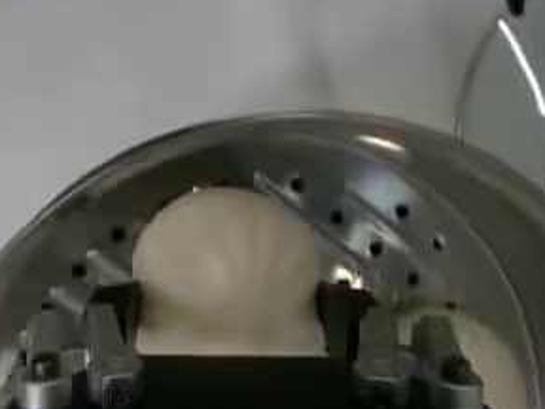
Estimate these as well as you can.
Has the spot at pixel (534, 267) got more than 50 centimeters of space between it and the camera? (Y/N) N
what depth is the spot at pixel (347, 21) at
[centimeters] 45 centimeters
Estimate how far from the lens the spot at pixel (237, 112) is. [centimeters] 43 centimeters
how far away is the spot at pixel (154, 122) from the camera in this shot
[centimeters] 42 centimeters
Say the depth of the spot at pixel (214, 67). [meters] 0.43 meters
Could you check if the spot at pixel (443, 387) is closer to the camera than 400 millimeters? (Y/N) Y
